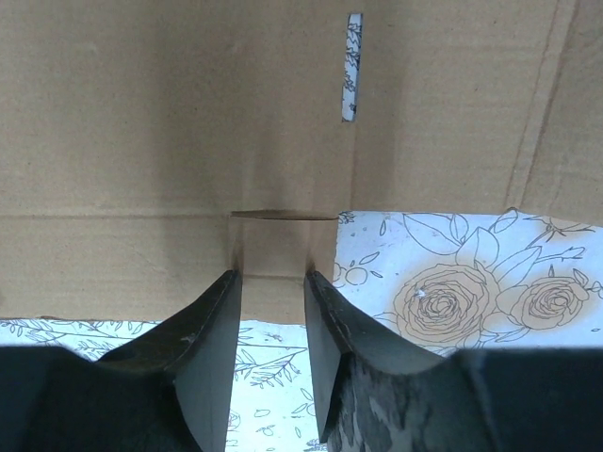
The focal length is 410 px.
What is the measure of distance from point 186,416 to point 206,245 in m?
0.089

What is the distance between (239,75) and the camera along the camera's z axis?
121mm

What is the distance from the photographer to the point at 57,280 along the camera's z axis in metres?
0.151

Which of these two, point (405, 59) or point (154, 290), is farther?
point (154, 290)

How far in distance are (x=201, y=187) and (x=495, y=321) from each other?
12.7 cm

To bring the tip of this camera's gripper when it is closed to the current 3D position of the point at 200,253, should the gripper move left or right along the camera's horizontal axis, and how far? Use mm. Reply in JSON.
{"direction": "left", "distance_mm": 26}

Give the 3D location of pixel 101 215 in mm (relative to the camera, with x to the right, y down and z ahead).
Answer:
(-71, -4, 139)

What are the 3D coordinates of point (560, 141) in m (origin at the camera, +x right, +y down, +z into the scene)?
(0.081, -0.026, 0.133)

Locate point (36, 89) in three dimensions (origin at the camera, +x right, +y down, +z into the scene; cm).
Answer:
(-8.2, -4.2, 11.9)

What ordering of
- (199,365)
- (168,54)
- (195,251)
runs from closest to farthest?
1. (199,365)
2. (168,54)
3. (195,251)

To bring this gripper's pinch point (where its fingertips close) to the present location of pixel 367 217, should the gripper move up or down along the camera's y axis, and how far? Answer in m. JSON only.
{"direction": "up", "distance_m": 0.023}

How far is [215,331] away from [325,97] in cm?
7.7

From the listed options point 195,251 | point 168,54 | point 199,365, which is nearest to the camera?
point 199,365

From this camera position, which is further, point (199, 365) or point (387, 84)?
point (387, 84)

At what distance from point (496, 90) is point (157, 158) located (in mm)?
107

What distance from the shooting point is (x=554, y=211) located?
145 millimetres

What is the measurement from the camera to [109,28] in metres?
0.113

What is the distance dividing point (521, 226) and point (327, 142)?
76mm

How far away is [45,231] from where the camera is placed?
141 mm

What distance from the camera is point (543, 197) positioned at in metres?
0.142

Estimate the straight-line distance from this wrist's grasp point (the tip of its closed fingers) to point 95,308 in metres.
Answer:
0.074

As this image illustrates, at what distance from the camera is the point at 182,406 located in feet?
0.194

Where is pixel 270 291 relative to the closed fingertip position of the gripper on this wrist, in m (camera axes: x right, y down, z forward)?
(-0.001, 0.005, 0.007)

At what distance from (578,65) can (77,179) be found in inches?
6.25

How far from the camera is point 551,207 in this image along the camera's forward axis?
5.68 inches

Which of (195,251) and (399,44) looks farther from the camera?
(195,251)

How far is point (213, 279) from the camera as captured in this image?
6.04 inches
